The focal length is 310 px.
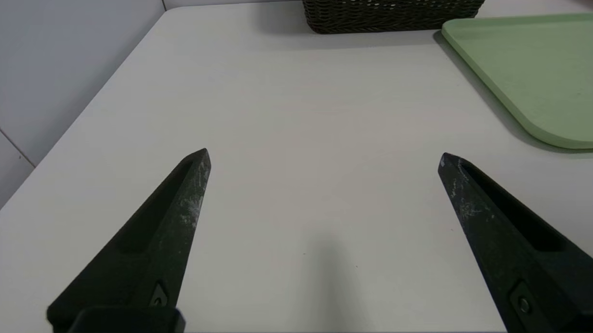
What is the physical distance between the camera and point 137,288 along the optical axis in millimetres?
66

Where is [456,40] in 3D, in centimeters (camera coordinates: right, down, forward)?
(21.1, -16.6, 40.2)

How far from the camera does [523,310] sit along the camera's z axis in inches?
2.96

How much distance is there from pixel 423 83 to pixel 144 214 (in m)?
0.322

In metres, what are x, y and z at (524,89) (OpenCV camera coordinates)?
(0.233, -0.079, 0.311)

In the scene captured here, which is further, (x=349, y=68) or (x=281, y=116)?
(x=349, y=68)

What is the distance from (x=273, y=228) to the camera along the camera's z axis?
8.21 inches

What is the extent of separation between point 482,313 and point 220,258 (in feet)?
0.502

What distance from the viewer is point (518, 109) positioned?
0.275 metres

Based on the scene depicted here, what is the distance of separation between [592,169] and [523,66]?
0.537 ft

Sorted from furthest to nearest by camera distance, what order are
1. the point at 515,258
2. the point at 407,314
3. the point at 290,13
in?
the point at 290,13, the point at 407,314, the point at 515,258

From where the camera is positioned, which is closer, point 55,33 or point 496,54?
point 55,33

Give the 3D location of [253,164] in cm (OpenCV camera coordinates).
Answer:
(-3.5, -0.1, 25.4)

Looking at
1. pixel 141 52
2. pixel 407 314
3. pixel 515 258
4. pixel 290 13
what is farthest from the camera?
pixel 290 13

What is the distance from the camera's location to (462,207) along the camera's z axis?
0.105 metres

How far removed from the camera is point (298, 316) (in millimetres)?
167

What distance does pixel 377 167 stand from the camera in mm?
245

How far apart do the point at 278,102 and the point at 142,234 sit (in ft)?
0.833

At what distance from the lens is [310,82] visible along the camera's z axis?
34.4 centimetres

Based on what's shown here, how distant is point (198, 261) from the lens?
7.62 inches

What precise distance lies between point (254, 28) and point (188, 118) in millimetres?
229

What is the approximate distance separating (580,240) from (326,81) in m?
0.255
